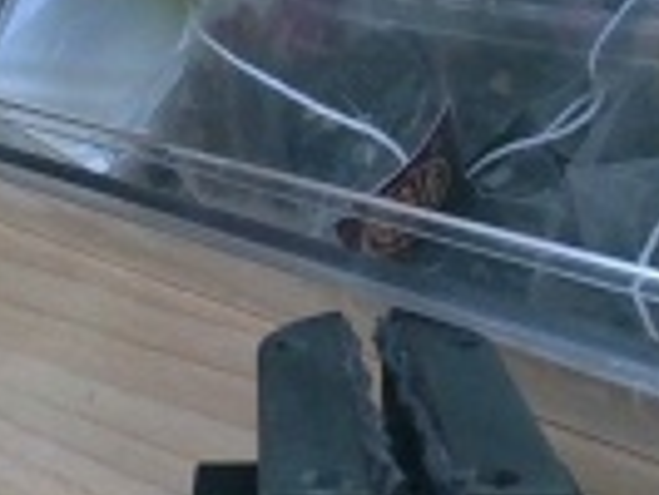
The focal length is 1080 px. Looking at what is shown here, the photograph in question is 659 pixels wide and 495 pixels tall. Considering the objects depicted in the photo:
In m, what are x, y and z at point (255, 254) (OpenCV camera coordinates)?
(-0.008, 0.001, 0.118)

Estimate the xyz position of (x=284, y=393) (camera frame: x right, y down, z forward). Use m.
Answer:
(-0.004, 0.013, 0.093)

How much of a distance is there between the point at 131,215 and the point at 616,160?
5.8 cm

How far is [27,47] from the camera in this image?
17.1 cm

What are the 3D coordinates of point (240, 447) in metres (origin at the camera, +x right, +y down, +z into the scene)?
(-0.017, 0.037, 0.195)

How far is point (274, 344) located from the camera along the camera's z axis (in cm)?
10.8

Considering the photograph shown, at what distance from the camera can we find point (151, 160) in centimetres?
13.2

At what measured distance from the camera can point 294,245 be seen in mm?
111

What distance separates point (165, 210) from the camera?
0.404ft

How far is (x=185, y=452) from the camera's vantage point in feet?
0.65

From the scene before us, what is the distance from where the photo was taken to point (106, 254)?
0.24 meters

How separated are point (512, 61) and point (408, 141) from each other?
23 mm

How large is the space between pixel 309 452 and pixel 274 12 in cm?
7.6

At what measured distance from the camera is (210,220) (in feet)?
0.40

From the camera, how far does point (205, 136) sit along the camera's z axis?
144 millimetres
